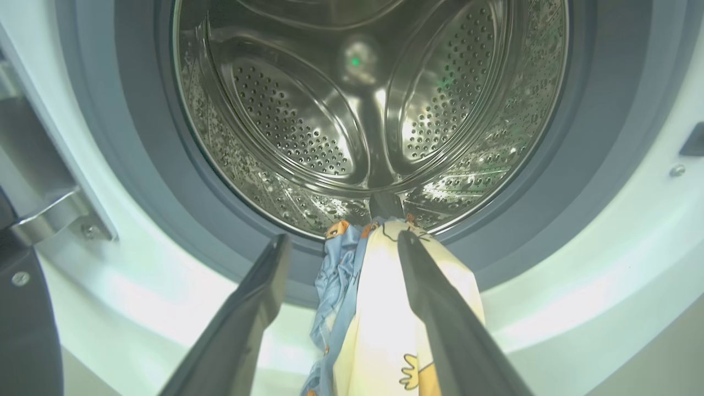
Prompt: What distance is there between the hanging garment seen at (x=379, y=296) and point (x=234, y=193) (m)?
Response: Around 0.153 metres.

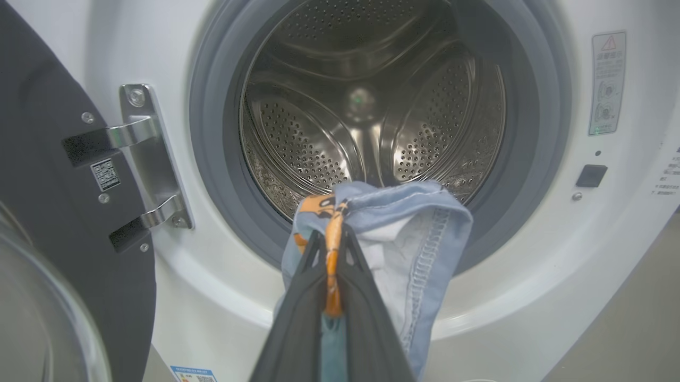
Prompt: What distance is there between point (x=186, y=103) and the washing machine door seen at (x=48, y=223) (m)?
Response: Around 0.119 metres.

